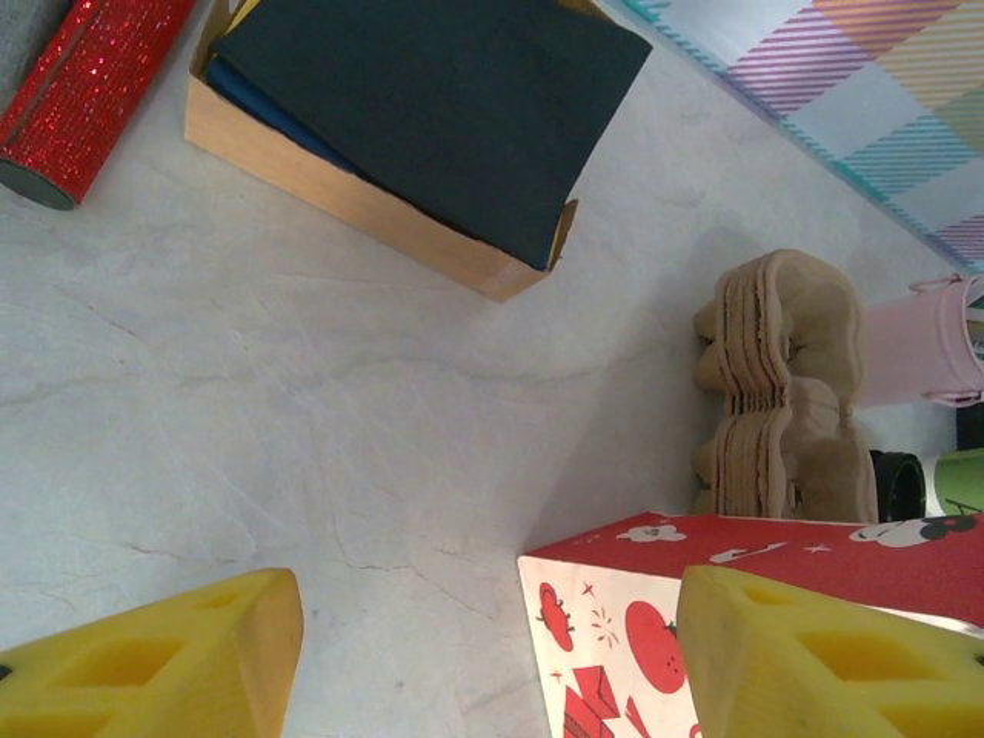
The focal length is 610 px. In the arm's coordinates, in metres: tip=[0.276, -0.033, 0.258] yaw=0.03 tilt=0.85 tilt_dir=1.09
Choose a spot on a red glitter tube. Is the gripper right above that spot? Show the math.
Red glitter tube: at (86, 83)
Going straight down, the gripper lands at: (247, 555)
Gap right in the picture ≈ -0.094 m
Gap up in the picture ≈ 0.206 m
Picture right, in the arm's axes = (cos(yaw), sin(yaw)) = (cos(0.03), sin(0.03)) = (1.000, 0.030)
Picture up, in the arm's axes = (-sin(yaw), cos(yaw)) = (-0.030, 1.000)
Move = gap right × picture right + gap up × picture up = -0.094 × (1.000, 0.030) + 0.206 × (-0.030, 1.000) = (-0.100, 0.203) m
Target = tip + move = (0.276, -0.033) + (-0.100, 0.203) = (0.176, 0.170) m
Distance to move = √((-0.100)² + 0.203²) = 0.226 m
Lined up (within 0.02 m)? 0.226 ≥ 0.02, so no
